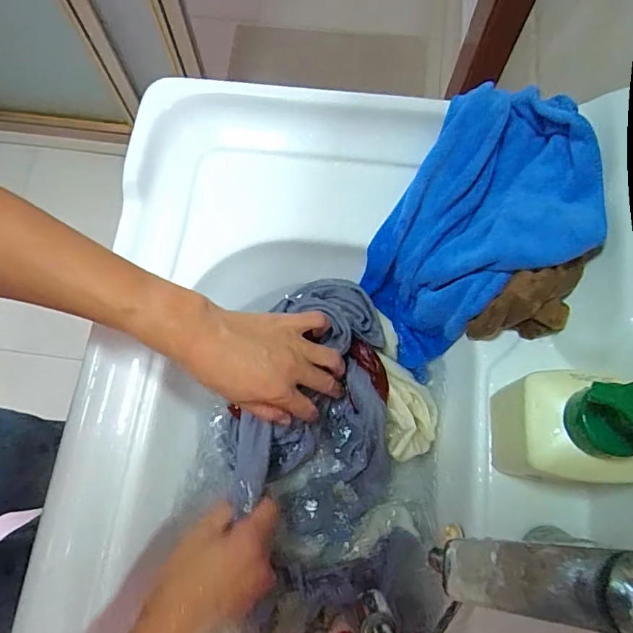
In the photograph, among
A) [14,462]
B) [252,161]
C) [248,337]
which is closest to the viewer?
[248,337]

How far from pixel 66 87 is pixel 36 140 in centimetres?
27.4

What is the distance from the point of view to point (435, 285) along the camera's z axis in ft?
1.535

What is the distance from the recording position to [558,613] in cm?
27.4

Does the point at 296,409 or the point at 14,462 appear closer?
the point at 296,409

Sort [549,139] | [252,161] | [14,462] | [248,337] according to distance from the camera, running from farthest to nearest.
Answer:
[14,462] → [252,161] → [549,139] → [248,337]

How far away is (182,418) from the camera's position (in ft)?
1.621

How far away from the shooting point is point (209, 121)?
1.634 ft

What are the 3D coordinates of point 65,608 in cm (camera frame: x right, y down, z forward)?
(-19.8, 23.0, 38.1)

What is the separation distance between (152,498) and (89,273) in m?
0.254

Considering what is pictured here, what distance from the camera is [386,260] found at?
0.496 metres

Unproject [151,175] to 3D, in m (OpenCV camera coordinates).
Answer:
(-0.166, -0.142, 0.488)

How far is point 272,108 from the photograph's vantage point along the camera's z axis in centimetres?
49.4

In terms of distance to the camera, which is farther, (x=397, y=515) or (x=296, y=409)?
(x=397, y=515)

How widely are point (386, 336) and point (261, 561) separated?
244 millimetres

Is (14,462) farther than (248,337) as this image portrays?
Yes

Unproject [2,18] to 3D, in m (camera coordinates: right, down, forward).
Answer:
(-0.665, -0.631, 1.024)

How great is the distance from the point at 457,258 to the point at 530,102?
0.534 feet

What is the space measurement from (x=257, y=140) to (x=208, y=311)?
0.718 feet

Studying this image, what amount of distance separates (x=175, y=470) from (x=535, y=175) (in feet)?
1.482

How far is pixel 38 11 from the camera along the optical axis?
1.018m

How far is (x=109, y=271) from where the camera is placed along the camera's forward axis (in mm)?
350

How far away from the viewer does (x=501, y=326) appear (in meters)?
0.445
